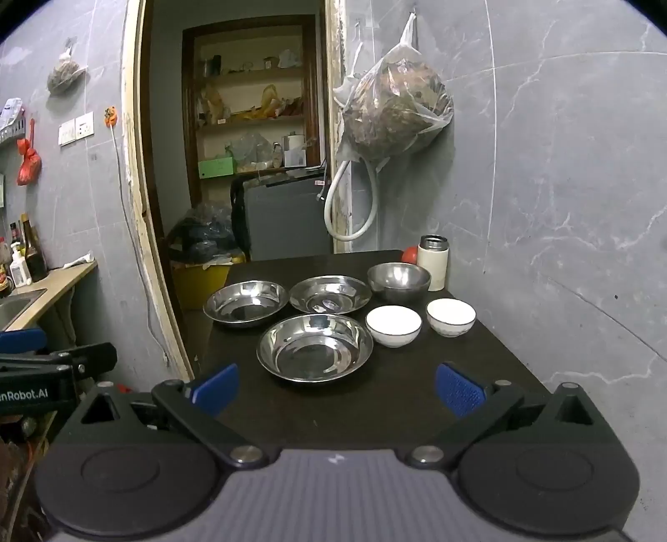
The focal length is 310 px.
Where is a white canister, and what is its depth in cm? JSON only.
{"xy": [434, 247], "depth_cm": 60.0}
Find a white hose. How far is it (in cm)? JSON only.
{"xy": [344, 166], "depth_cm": 87.1}
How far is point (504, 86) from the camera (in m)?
0.344
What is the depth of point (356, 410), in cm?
35.4
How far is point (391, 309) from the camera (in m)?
0.501
